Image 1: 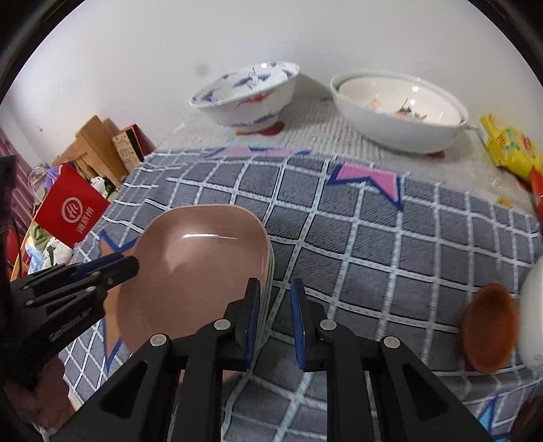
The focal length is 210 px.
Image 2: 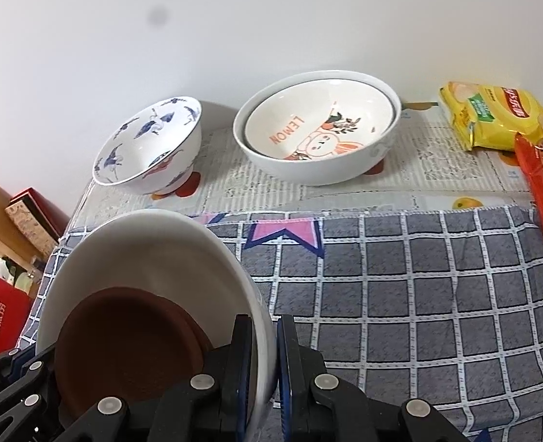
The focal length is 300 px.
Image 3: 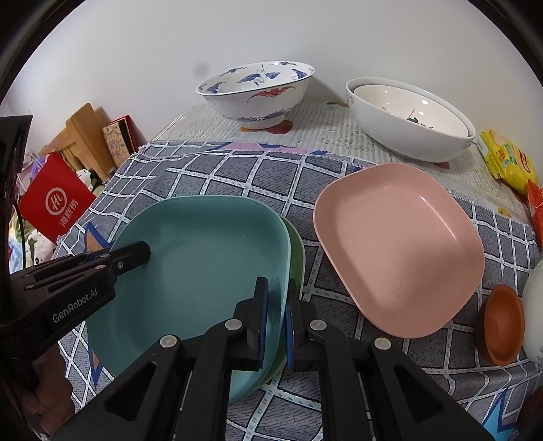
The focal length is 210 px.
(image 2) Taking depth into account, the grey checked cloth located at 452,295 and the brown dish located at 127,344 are 250mm apart.
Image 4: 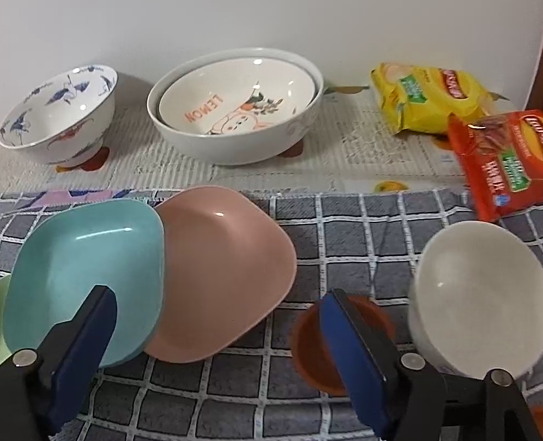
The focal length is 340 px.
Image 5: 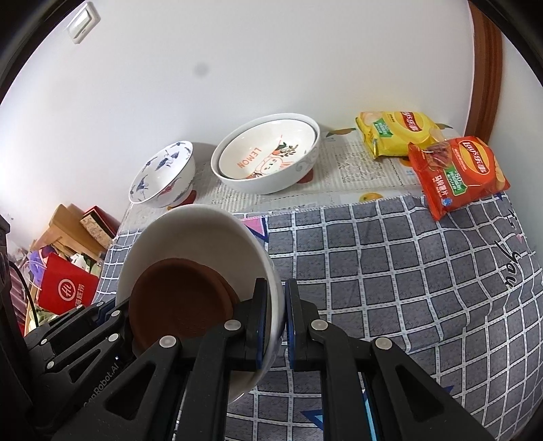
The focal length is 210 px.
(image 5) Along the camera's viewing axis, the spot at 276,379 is 195mm out.
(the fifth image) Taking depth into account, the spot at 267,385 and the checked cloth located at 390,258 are 216mm apart.
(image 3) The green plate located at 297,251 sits 131mm from the camera.
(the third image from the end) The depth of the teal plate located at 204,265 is 150mm.
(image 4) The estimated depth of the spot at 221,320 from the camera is 247mm.
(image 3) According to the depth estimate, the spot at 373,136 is 219mm from the camera.
